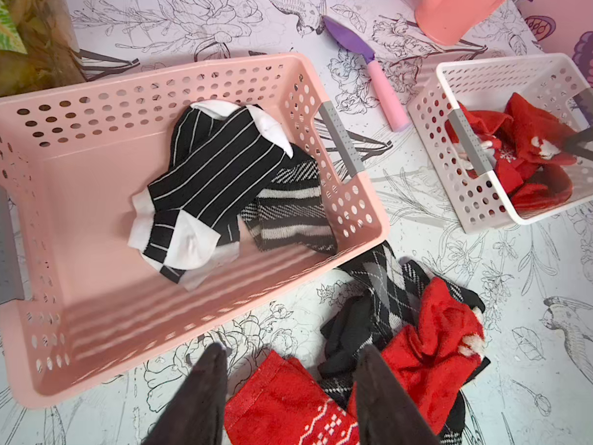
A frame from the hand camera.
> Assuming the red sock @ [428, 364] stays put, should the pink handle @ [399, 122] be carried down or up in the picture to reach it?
down
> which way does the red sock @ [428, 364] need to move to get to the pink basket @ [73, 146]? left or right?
left
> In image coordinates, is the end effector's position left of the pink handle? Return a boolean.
true
